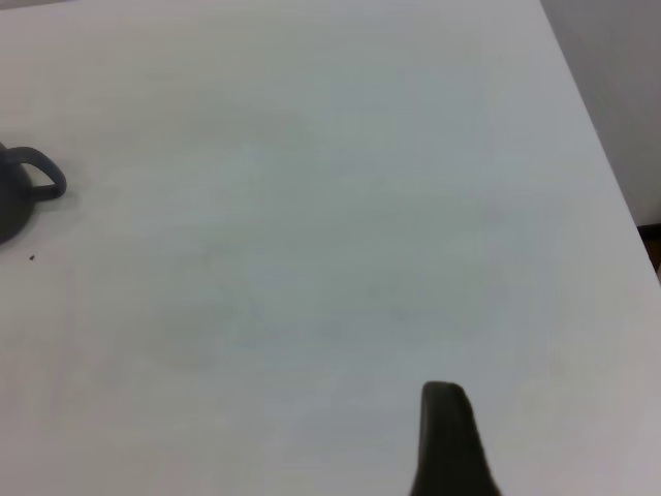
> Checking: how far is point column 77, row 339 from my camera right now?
roughly 50.2 cm
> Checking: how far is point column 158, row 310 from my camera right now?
roughly 51.4 cm
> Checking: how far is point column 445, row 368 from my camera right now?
roughly 48.7 cm
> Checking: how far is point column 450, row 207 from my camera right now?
roughly 56.0 cm
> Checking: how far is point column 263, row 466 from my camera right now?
roughly 45.3 cm
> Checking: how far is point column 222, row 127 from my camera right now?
roughly 60.8 cm
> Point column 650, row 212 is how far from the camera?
roughly 122.6 cm
